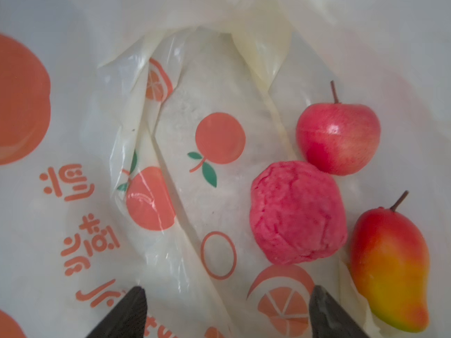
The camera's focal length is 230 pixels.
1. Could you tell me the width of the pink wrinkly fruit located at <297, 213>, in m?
0.062 m
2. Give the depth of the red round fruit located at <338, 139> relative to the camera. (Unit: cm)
19.3 cm
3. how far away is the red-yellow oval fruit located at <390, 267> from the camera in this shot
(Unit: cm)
18.3 cm
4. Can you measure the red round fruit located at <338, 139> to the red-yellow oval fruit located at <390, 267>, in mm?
101 mm
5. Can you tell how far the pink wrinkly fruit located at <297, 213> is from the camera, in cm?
14.6 cm
